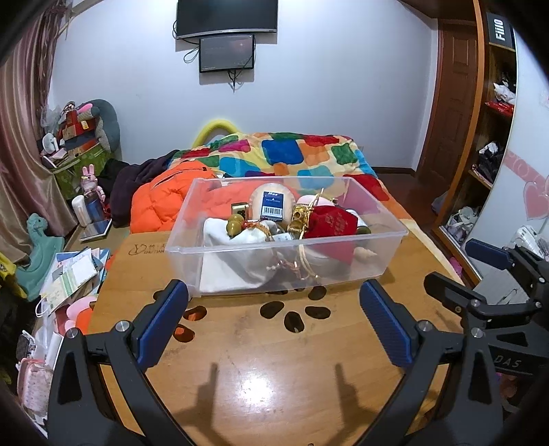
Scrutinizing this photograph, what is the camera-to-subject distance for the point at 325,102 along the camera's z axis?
153.2 cm

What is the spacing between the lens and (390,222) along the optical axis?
9.18 inches

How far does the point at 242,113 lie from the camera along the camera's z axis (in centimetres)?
148.3

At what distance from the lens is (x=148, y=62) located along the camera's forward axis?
1.027 metres

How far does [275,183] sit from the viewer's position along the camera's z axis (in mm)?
310

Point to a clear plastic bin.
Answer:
(384,254)

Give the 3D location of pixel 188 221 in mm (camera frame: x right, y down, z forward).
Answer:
(-101, 0, 233)

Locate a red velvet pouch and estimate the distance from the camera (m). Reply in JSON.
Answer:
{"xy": [329, 223], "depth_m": 0.240}

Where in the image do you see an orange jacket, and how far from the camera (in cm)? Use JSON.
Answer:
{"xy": [161, 202], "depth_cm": 37.7}

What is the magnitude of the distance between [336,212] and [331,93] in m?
1.674

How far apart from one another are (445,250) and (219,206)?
1542 mm

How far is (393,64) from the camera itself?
131.7 cm

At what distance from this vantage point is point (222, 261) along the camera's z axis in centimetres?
18.1

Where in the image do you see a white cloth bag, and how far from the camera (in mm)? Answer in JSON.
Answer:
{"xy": [233, 254], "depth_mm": 178}

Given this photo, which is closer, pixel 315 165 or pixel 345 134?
pixel 315 165

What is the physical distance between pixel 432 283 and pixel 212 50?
1.641 meters

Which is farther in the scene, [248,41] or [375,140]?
[375,140]

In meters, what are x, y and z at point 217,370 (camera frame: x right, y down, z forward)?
(-0.050, 0.131, 0.146)

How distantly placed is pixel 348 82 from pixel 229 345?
1.931 m

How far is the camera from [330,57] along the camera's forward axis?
4.175ft

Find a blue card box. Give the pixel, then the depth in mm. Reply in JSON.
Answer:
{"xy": [273, 205], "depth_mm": 256}

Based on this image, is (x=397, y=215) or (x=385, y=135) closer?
(x=397, y=215)

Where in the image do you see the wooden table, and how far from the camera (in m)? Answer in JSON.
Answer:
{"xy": [261, 371], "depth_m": 0.150}
